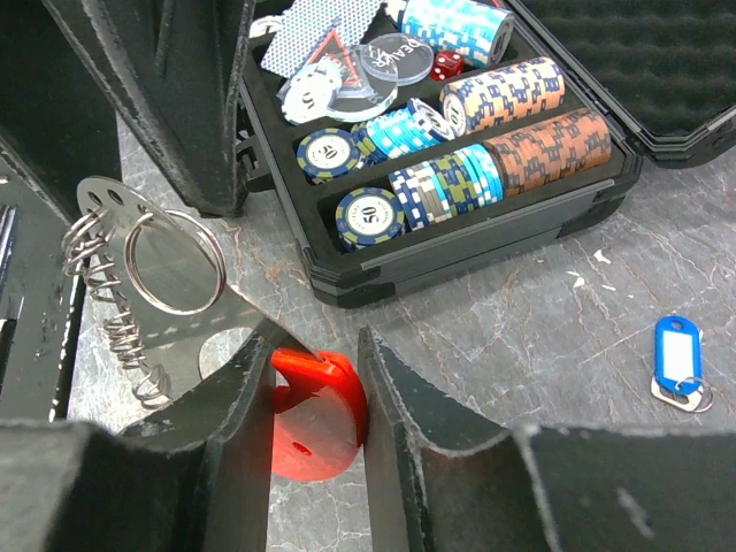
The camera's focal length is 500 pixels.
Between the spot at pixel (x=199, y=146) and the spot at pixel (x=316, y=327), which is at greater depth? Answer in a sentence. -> As for the spot at pixel (x=199, y=146) and the spot at pixel (x=316, y=327), the farther away is the spot at pixel (x=316, y=327).
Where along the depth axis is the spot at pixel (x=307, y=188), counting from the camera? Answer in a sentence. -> Looking through the camera, the spot at pixel (x=307, y=188) is about 29.7cm away.
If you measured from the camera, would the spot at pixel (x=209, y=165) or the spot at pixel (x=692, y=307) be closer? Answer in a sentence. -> Of the two, the spot at pixel (x=209, y=165) and the spot at pixel (x=692, y=307), the one nearest the camera is the spot at pixel (x=209, y=165).
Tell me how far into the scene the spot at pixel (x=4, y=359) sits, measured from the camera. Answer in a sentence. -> The distance from the camera to the spot at pixel (x=4, y=359) comes out to 31.1cm.
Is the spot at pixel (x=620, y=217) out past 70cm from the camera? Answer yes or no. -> no
